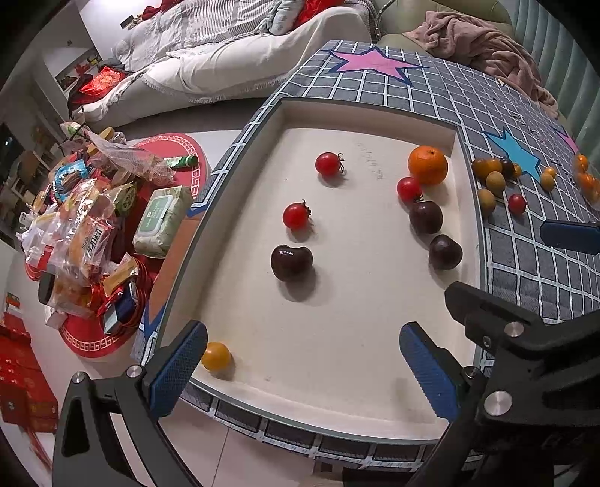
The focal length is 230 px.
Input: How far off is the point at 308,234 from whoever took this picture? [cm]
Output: Measured from the camera, the point at 308,234 is 18.5cm away.
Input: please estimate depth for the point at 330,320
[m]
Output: The point at 330,320 is at a depth of 0.156m.
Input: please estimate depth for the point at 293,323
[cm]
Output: From where the picture was taken, the point at 293,323 is about 15.9cm away.
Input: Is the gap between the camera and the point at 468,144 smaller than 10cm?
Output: No.
